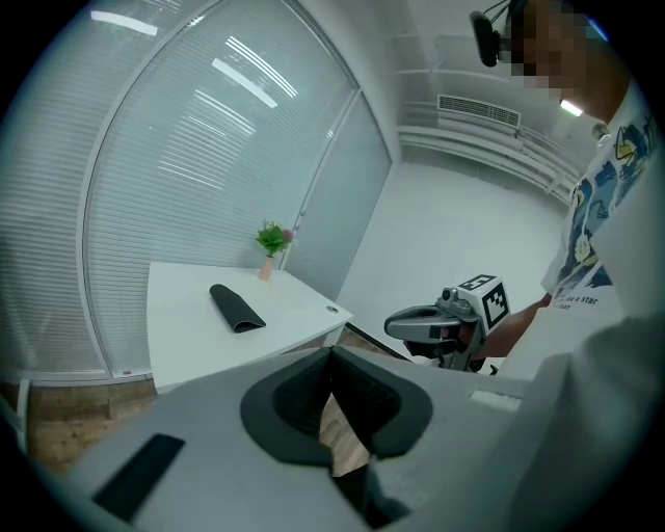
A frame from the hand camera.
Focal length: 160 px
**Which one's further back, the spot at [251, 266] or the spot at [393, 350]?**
spot at [393, 350]

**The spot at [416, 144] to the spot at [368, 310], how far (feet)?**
7.9

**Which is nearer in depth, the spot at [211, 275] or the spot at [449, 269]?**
spot at [211, 275]

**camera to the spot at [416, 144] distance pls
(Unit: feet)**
5.7

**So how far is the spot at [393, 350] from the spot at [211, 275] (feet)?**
7.0

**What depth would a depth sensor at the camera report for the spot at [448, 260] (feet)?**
5.5

